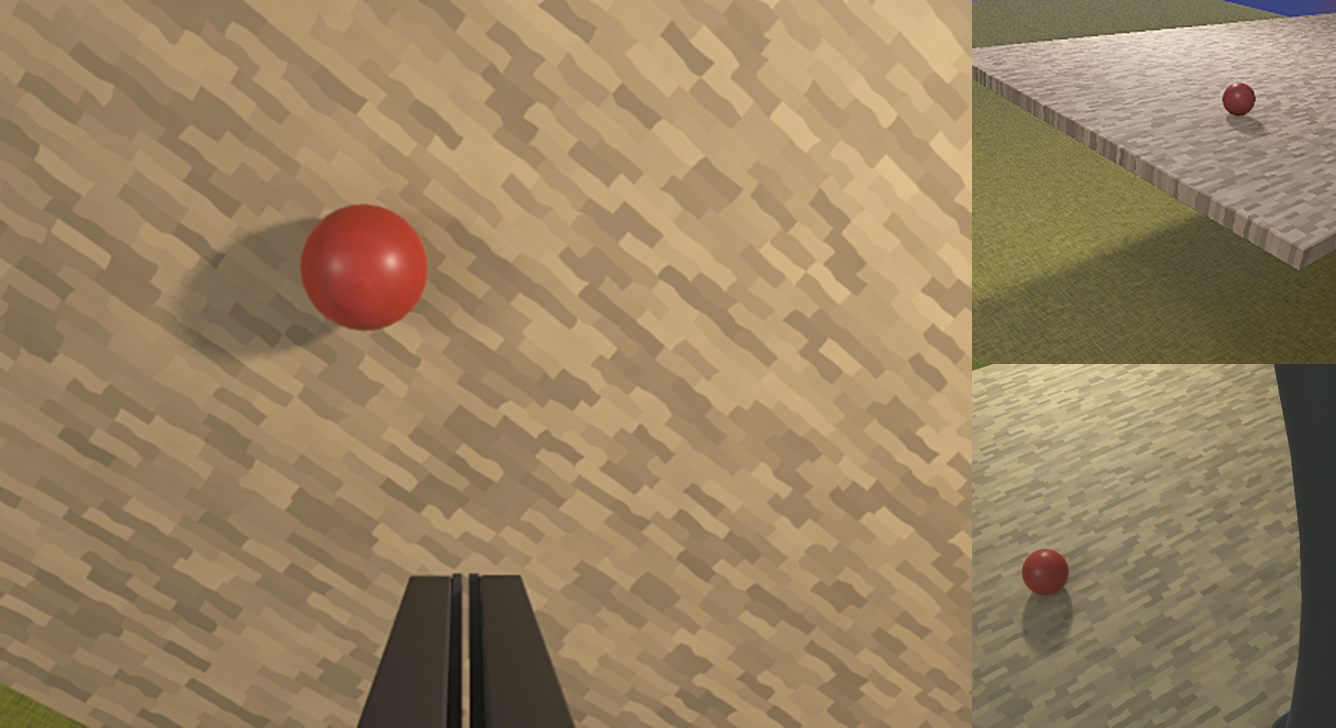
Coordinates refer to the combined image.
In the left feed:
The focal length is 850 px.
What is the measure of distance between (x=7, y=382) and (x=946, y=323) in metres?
0.480

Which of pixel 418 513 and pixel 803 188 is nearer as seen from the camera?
pixel 803 188

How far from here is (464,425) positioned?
17.51 inches

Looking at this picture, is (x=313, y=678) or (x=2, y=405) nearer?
(x=2, y=405)

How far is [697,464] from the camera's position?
46.5 centimetres

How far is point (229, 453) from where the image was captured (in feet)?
1.442

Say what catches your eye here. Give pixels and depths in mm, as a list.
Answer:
- ball (363, 267): 354 mm

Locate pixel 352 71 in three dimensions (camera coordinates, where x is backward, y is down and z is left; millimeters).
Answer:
(-379, -131, 59)

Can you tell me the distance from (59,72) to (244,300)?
0.126 meters

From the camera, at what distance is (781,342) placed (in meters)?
0.443

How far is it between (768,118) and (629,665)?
0.320 meters

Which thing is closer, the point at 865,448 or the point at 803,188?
the point at 803,188

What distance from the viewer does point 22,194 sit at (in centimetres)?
38.6

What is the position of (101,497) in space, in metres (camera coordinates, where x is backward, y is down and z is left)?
(-0.443, 0.070, 0.201)

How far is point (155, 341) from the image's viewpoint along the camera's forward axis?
415 millimetres

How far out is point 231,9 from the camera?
0.366 m

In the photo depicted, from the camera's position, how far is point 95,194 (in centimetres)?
38.9

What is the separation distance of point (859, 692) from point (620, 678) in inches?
6.10
